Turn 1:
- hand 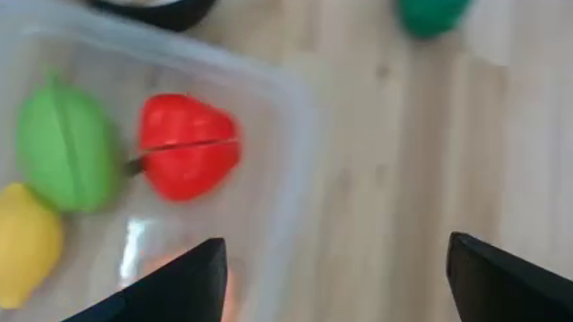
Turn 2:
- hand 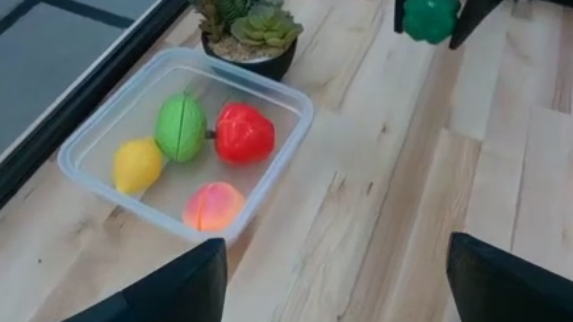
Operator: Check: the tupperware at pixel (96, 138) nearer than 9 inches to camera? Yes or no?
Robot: No
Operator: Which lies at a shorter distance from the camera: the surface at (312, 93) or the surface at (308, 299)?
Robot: I'd say the surface at (308, 299).
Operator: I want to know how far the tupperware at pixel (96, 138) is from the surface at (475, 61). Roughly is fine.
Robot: Around 17 inches, point to point.
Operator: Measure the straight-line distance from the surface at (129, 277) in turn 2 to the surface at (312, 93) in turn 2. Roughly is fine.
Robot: Around 11 inches, point to point.
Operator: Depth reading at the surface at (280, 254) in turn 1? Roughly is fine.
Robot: I'd estimate 11 inches.
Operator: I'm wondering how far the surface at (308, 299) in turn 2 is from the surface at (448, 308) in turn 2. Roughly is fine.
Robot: About 5 inches, straight-line.
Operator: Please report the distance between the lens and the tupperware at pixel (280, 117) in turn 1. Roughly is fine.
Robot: It's roughly 11 inches from the lens.
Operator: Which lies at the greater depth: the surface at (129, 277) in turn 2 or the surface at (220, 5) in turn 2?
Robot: I'd go with the surface at (220, 5) in turn 2.
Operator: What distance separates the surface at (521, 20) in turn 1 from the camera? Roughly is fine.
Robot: Estimated at 14 inches.
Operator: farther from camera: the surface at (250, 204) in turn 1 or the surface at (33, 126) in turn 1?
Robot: I'd go with the surface at (250, 204) in turn 1.
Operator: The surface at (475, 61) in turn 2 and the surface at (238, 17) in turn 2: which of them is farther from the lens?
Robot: the surface at (475, 61) in turn 2
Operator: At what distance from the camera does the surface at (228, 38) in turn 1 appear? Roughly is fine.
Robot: Its depth is about 12 inches.
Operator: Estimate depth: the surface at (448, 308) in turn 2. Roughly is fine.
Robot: Somewhere near 14 inches.
